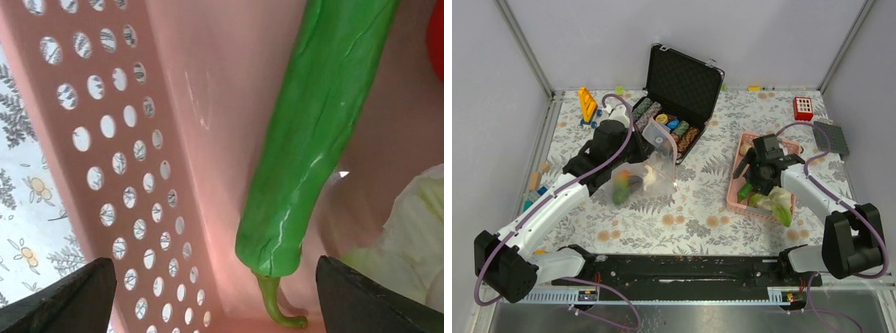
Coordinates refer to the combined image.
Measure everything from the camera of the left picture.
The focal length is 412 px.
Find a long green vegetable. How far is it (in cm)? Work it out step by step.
Position in the image: (314, 127)
Edge pixels: (266, 133), (340, 154)
Size in pixels = √((340 - 266)² + (154 - 133)²) = 77 px
True size ≈ 3.1 cm
Depth = focal length · true size / size in pixels = 412 · 3.1 / 77 = 16.6 cm
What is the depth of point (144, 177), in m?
0.179
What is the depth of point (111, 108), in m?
0.157
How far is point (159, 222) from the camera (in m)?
0.188
